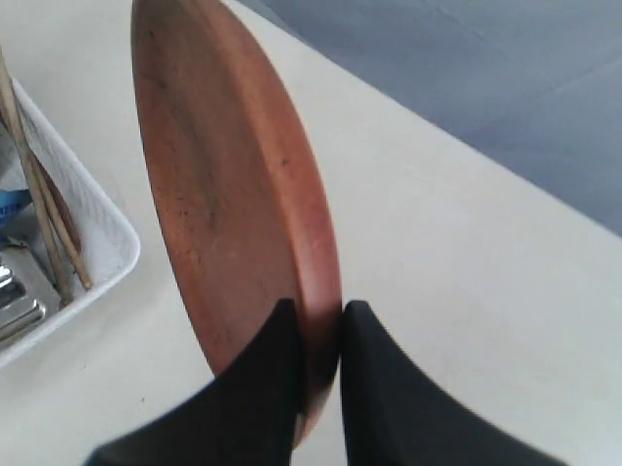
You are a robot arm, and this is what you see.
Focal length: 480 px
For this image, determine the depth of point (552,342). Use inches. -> Point (552,342) sits about 17.4 inches away.
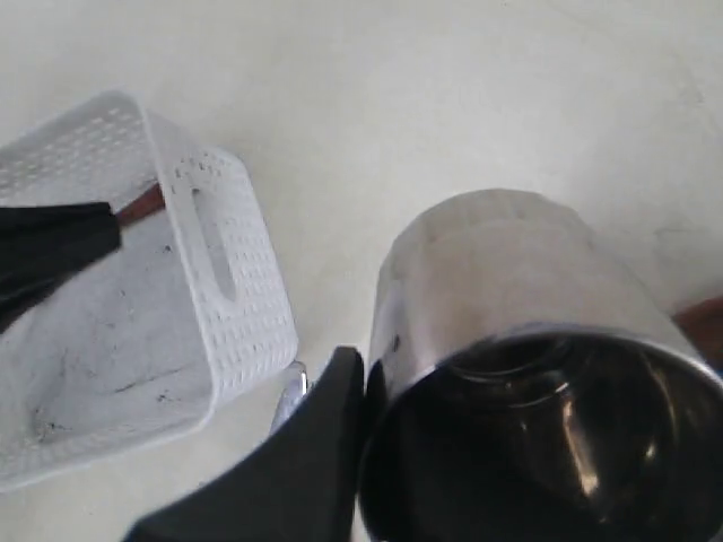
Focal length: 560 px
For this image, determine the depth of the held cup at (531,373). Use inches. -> The held cup at (531,373) sits about 5.4 inches away.
